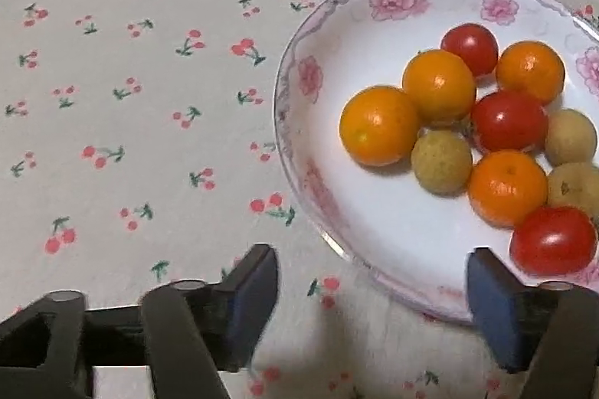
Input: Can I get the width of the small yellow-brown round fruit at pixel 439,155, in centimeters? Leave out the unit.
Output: 2.5
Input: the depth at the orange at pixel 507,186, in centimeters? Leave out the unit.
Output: 23.3
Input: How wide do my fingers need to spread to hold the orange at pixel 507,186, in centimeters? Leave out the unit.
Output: 3.3
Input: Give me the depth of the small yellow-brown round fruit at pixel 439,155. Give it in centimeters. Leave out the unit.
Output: 23.7
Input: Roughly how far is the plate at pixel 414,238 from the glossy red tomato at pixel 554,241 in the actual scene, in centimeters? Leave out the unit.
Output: 5.9
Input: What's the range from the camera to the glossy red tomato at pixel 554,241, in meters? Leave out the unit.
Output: 0.219
